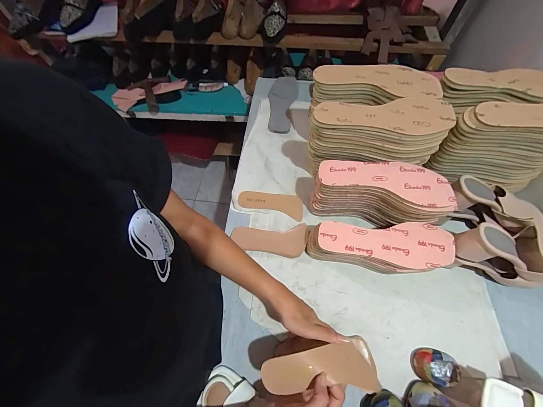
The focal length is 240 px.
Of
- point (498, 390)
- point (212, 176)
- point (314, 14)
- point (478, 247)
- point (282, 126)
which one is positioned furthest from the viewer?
point (212, 176)

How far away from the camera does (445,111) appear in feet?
1.377

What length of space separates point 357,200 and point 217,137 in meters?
1.064

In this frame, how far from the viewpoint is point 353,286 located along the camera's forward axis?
480mm

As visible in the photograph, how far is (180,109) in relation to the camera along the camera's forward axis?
94.2cm

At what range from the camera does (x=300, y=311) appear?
36.4 centimetres

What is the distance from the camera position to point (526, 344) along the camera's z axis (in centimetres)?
42.9

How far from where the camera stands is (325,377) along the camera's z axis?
12.14 inches

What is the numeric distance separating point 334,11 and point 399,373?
44.18 inches

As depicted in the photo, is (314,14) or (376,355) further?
(314,14)

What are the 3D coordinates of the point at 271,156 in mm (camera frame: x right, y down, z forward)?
(0, -125, 635)

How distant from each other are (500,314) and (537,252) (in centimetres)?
14.0

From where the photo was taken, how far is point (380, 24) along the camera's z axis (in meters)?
0.858

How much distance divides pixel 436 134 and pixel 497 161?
17.7cm

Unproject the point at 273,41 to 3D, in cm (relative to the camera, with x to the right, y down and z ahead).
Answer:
(0.5, -53.4, 79.0)

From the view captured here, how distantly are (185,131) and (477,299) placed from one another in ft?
4.242

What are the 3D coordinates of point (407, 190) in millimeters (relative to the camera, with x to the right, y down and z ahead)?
(238, -22, 420)

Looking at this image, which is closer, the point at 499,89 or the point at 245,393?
the point at 245,393

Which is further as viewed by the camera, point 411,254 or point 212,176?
point 212,176

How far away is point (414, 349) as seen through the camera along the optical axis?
1.398 feet

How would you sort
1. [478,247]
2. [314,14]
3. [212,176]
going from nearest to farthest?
[478,247] → [314,14] → [212,176]

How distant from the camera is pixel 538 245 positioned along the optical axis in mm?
468

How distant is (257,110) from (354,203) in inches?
16.76
